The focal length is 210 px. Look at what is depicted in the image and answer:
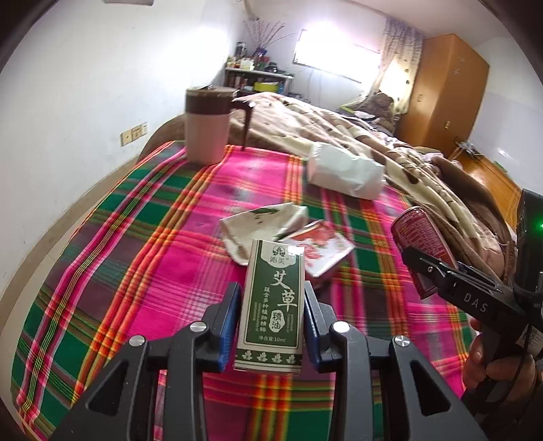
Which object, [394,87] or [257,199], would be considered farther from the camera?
[394,87]

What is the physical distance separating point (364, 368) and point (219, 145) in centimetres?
35.7

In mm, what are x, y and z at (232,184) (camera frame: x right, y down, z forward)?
(-54, -76, 307)

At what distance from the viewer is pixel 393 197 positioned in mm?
402

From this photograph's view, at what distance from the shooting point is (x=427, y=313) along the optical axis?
0.655 feet

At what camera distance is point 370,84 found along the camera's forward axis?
175.1cm

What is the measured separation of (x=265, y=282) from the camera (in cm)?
10.2

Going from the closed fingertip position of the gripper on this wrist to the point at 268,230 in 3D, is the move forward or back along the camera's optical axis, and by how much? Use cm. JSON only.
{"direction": "forward", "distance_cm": 9.4}

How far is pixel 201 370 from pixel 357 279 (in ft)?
0.674

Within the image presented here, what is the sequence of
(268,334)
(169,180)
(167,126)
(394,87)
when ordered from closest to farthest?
1. (268,334)
2. (169,180)
3. (167,126)
4. (394,87)

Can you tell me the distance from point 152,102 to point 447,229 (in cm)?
170.8

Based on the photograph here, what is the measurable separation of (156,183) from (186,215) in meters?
0.089

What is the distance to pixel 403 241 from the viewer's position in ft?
0.570

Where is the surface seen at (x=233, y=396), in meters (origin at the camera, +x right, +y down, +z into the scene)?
(-0.026, 0.121, 0.121)

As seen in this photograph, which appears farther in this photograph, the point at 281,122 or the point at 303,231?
the point at 281,122

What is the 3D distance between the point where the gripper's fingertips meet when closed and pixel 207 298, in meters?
0.075

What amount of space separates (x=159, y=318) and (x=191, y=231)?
106 millimetres

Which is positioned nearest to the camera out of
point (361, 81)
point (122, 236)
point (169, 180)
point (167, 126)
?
point (122, 236)

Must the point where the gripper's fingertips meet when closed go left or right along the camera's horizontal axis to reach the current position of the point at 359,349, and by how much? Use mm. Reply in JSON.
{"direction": "right", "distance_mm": 34}

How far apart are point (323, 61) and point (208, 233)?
2.697m

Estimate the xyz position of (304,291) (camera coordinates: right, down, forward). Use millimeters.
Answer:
(19, 30, 106)

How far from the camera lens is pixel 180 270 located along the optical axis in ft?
0.619

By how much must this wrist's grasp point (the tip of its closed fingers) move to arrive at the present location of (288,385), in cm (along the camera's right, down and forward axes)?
(1.6, 8.5, 0.3)

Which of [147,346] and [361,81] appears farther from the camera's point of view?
[361,81]

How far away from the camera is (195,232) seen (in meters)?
0.226

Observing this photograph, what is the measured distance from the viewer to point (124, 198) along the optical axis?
0.238 m

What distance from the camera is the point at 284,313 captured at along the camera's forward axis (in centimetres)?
9.4
